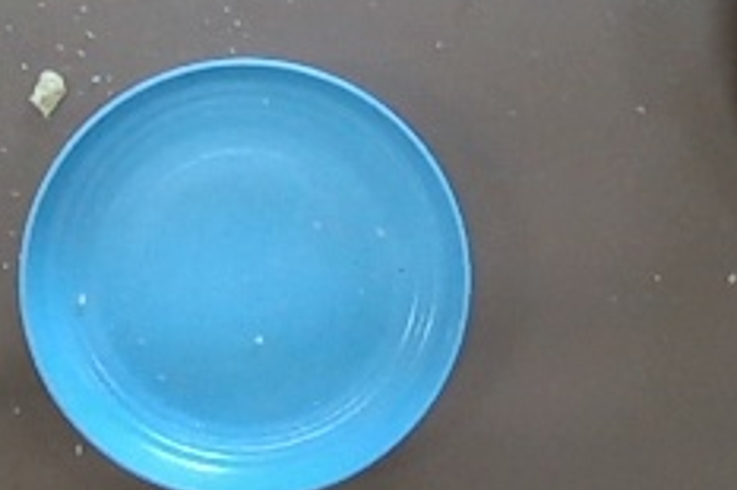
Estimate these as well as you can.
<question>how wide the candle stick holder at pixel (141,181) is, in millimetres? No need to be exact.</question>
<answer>no candle stick holder in this image</answer>
<question>Locate a blue plate and estimate the distance from the camera (millimetres).</question>
<answer>(245,279), 558 millimeters</answer>
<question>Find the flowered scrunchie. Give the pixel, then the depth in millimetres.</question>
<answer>not in view</answer>
